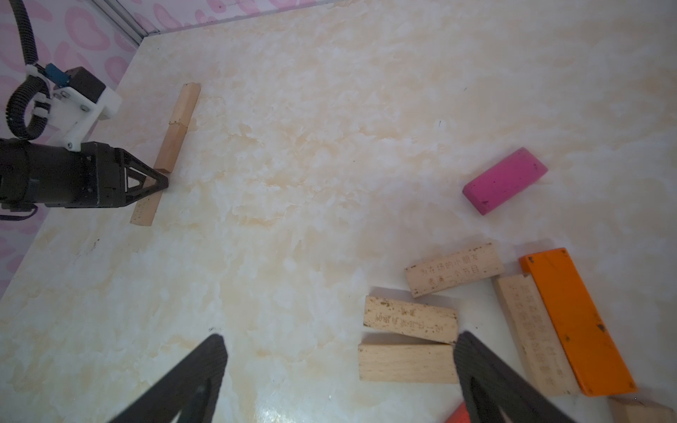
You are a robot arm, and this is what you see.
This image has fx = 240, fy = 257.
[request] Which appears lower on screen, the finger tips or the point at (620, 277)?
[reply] the finger tips
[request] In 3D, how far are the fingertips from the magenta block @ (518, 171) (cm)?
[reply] 21.3 cm
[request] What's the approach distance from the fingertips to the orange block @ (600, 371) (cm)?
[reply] 3.5 cm
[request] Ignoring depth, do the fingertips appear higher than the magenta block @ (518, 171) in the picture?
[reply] no
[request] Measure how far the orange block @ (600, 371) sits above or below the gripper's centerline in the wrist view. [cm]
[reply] down by 7.0 cm
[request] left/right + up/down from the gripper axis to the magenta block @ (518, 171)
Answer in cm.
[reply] right by 15.9 cm / up by 2.5 cm
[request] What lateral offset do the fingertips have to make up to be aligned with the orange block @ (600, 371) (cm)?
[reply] right by 17.5 cm
